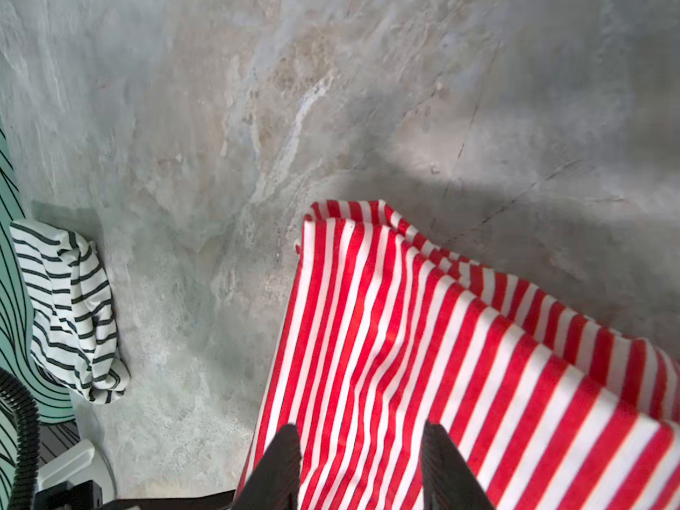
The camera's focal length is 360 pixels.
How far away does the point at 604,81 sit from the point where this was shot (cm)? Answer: From where the picture was taken, the point at 604,81 is about 11.8 cm away.
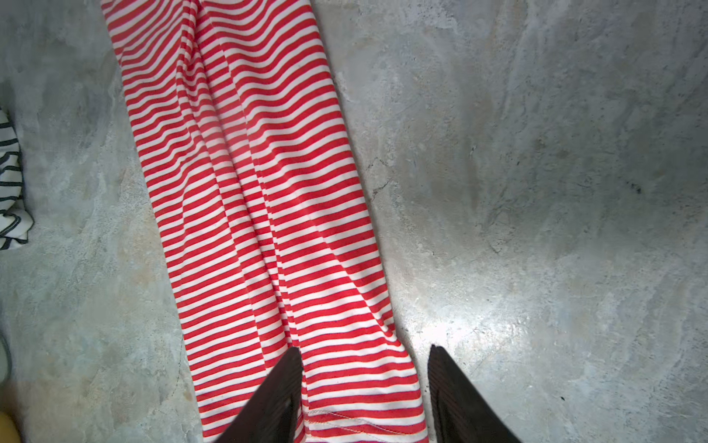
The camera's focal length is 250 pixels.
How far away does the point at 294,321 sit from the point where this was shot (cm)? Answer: From where the picture was taken, the point at 294,321 is about 20.0 cm away.
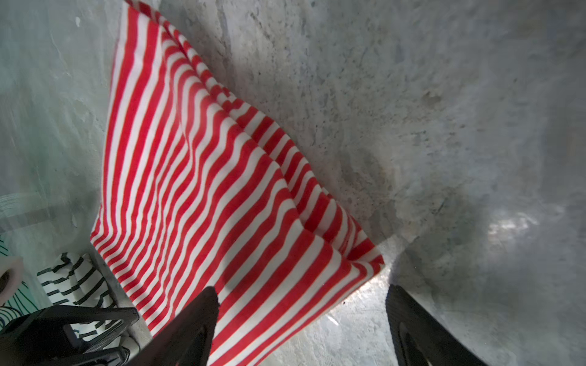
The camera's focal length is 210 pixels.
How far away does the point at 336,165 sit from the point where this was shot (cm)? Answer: From where the picture was taken, the point at 336,165 is about 10.1 cm away.
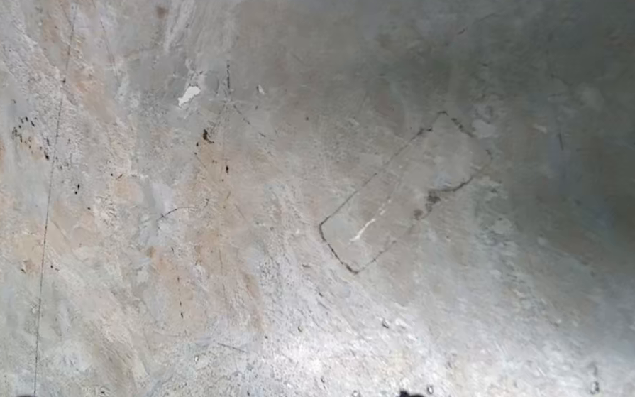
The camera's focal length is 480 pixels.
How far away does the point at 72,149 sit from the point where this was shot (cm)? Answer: From where the picture was taken, the point at 72,149 is about 20.6 cm away.
